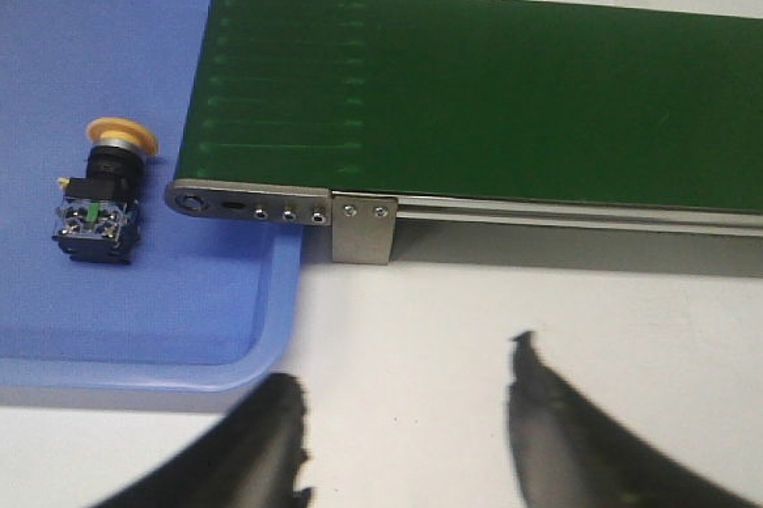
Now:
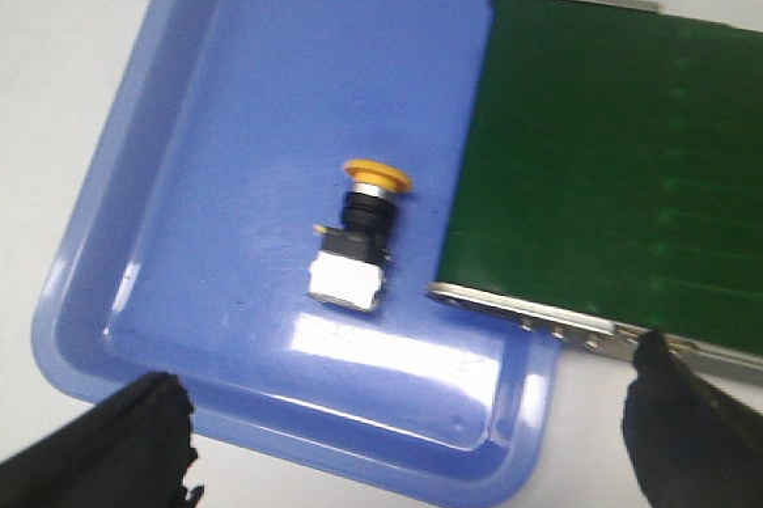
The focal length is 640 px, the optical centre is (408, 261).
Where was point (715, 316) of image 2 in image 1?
[406, 177]
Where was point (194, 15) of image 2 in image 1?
out of view
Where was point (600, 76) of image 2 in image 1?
[298, 30]
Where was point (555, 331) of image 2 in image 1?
[285, 210]
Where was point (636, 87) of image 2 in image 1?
[327, 35]
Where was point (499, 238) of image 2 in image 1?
[226, 144]
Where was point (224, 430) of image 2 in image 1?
out of view
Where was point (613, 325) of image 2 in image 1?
[328, 190]
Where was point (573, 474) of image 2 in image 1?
[331, 361]
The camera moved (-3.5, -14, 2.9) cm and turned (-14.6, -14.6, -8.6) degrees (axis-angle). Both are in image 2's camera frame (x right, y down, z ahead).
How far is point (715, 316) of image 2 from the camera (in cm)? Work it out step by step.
Match in image 1: (406, 177)
Lens distortion: small
Corrected for the turn = (406, 177) rotated by (14.6, 14.6, 8.6) degrees = (606, 9)
Parallax in y = 9 − 316 = -307 px
Pixels from centre = 9 − 261 = -252 px
Depth = (focal length × move down − pixels from centre × move ahead) / parallax = (640 × (-14) − (-252) × 2.9) / (-307) = (-8960 − (-730.8)) / (-307) = -8229.2 / (-307) = 26.8 cm
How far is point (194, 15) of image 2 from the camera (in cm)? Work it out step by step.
Match in image 1: out of view, so can't triangulate
Depth by eye ≈ 38.8 cm
